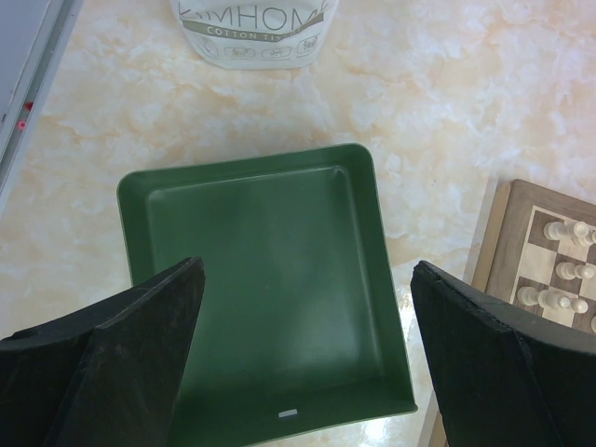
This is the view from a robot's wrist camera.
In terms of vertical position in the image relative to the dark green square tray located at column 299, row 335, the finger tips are further up.
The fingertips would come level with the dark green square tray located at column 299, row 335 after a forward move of 4.5 cm.
